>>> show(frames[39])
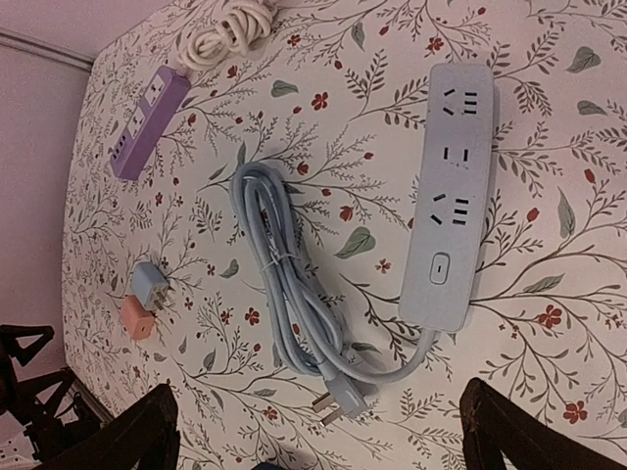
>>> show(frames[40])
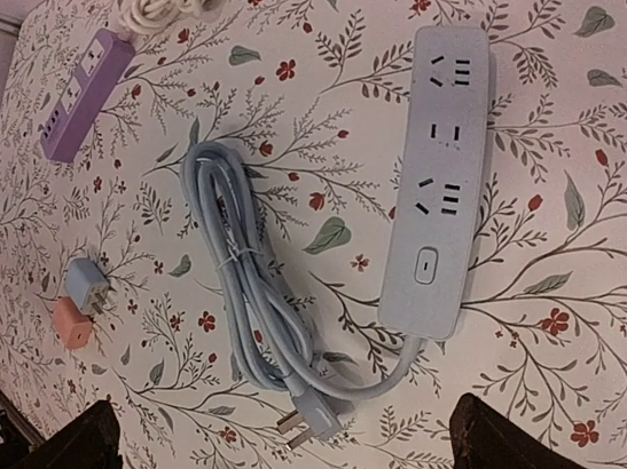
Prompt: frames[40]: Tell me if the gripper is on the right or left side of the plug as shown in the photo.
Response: right

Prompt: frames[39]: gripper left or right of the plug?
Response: right

